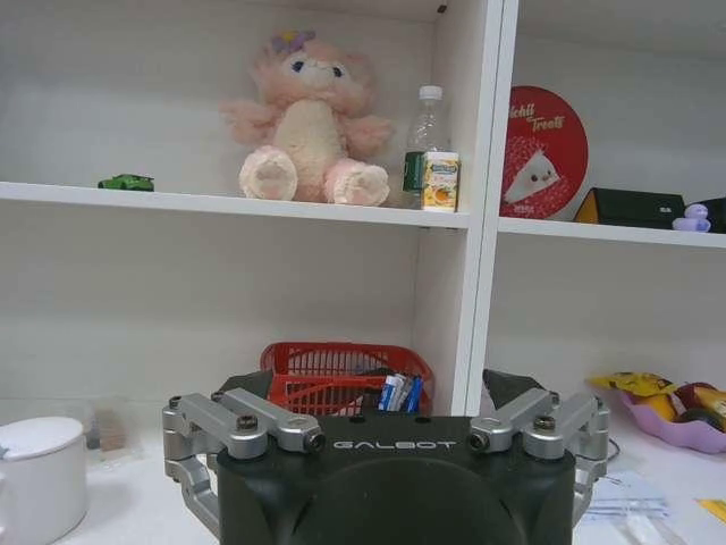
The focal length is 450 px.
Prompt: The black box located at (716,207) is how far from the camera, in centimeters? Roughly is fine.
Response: 72

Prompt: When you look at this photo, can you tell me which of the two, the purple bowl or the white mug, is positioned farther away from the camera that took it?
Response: purple bowl

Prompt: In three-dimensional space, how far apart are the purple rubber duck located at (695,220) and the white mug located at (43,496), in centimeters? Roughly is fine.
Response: 86

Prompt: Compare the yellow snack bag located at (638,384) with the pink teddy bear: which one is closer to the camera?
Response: pink teddy bear

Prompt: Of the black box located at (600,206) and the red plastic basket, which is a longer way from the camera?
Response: black box

